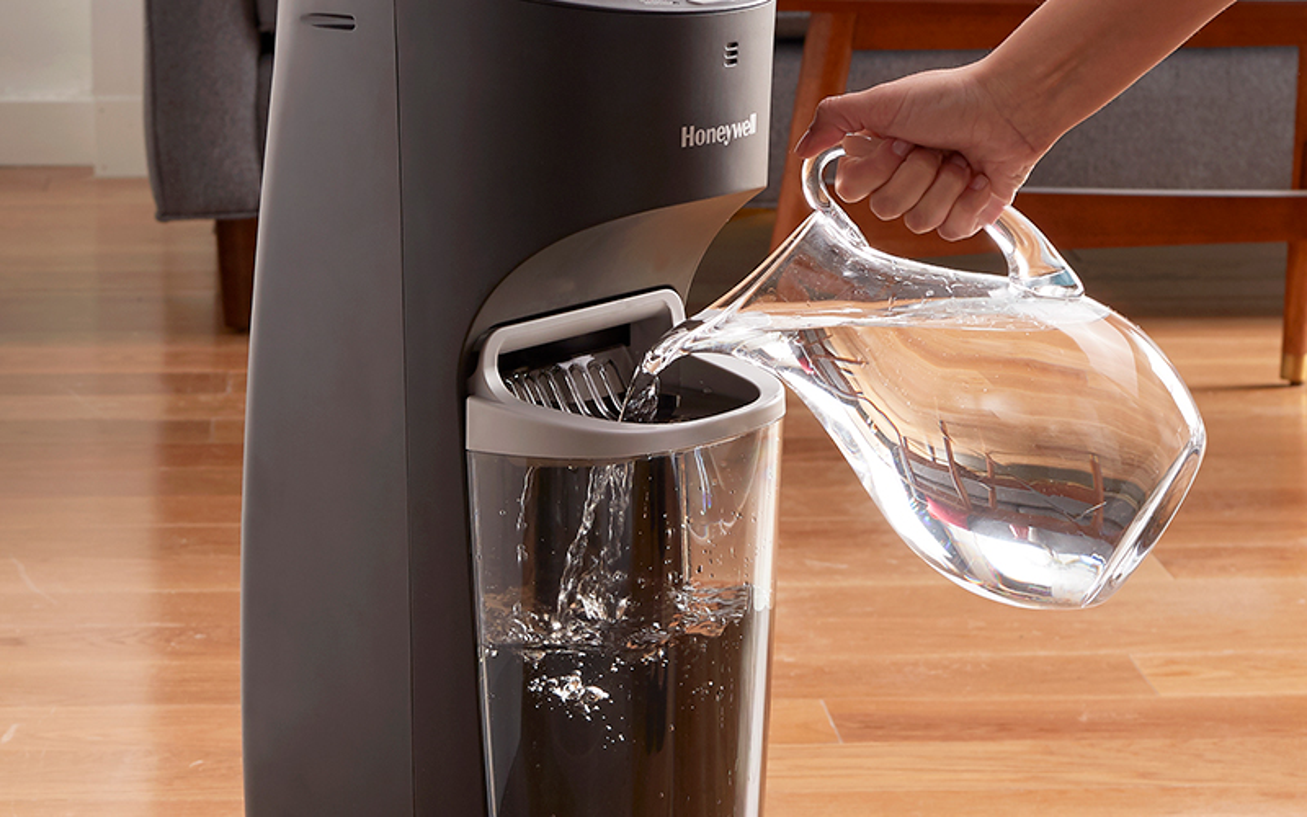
the sofa leg at [236, 270] actual length - 0.12 m
the pitcher handle at [1007, 234] max extent - 0.15 m
camera depth of the sofa leg at [236, 270] - 2.32 m
the glass pitcher at [971, 402] est. width - 0.15 m
farther item, the wooden table leg at [806, 100] vs the glass pitcher at [971, 402] - the wooden table leg
the wooden table leg at [806, 100] grip opening - 0.04 m
the sofa leg at [236, 270] to the glass pitcher at [971, 402] dist - 1.42 m
